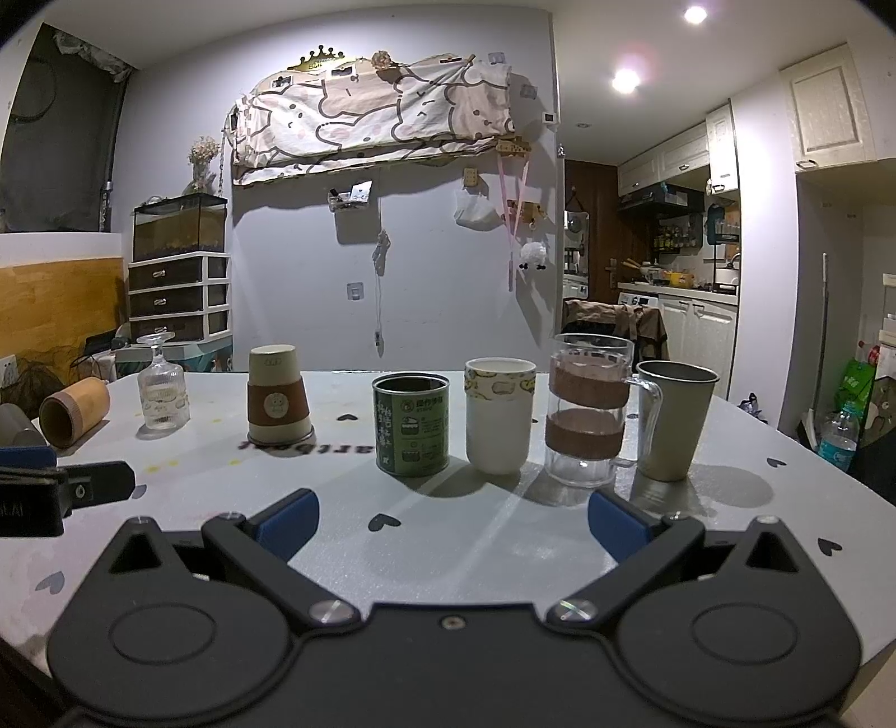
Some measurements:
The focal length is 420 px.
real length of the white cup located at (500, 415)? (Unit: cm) ~10.7 centimetres
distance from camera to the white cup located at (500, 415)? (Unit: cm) ~35.3 centimetres
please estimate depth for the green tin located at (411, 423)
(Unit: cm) ~36.1 centimetres
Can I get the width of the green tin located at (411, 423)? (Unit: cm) ~6.7 centimetres
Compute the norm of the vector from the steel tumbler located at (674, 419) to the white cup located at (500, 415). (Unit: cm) ~15.3 centimetres
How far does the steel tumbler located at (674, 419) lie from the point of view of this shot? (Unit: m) ~0.323 metres
